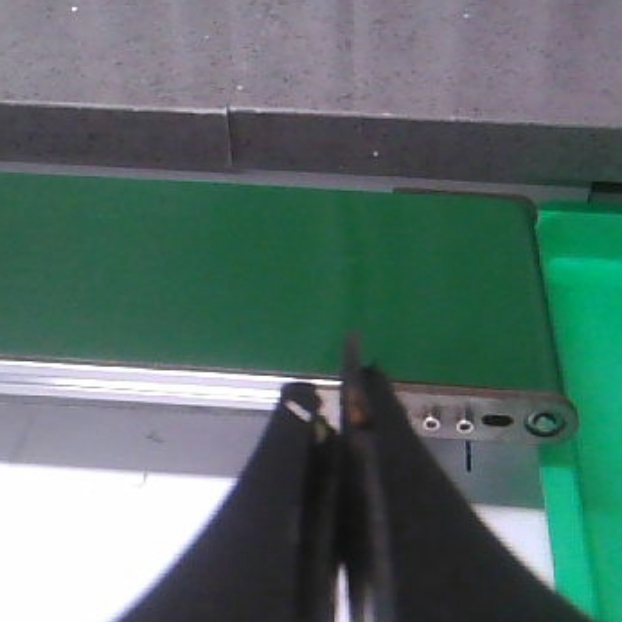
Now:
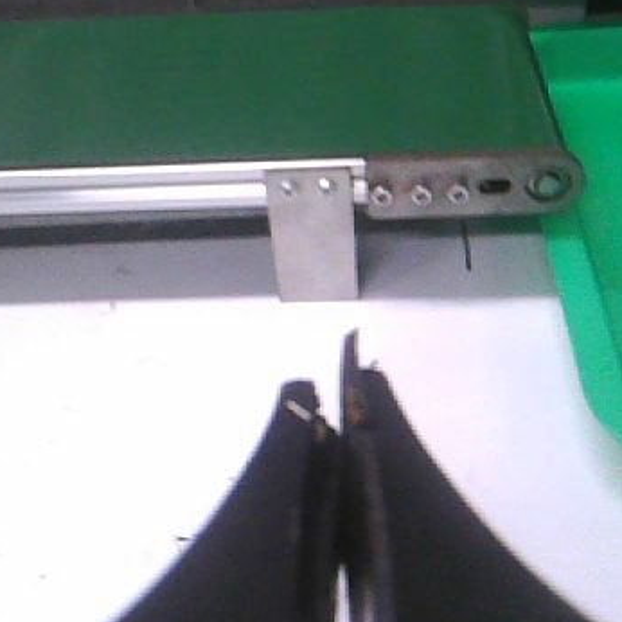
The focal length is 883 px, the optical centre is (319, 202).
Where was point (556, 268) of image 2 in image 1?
[546, 495]
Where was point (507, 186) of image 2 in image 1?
[509, 421]
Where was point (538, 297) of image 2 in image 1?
[529, 511]
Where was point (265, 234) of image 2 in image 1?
hidden
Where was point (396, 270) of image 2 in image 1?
hidden
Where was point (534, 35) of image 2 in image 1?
[541, 216]
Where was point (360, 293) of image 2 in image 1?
hidden
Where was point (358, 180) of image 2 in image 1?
hidden
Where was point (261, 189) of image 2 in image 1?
hidden
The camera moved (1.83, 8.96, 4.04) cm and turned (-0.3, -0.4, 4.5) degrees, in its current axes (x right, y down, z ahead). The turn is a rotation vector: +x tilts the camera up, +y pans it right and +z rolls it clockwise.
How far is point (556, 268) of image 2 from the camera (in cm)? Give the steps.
Match in image 1: (546, 495)
Lens distortion: small
With the camera's turn undone = (546, 495) rotated by (0.3, 0.4, -4.5) degrees = (574, 471)
Parallax in y = 471 - 268 = 203 px
Pixels from centre = 471 - 202 = 269 px
Depth = (focal length * move down - pixels from centre * move ahead) / parallax = (883 * 8.96 - 269 * 4.04) / 203 = (7911.68 - 1086.76) / 203 = 6824.92 / 203 = 33.6 cm
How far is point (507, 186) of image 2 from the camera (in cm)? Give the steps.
Match in image 1: (509, 421)
Lens distortion: small
With the camera's turn undone = (509, 421) rotated by (0.3, 0.4, -4.5) degrees = (532, 401)
Parallax in y = 401 - 186 = 215 px
Pixels from centre = 401 - 202 = 199 px
Depth = (focal length * move down - pixels from centre * move ahead) / parallax = (883 * 8.96 - 199 * 4.04) / 215 = (7911.68 - 803.96) / 215 = 7107.72 / 215 = 33.1 cm
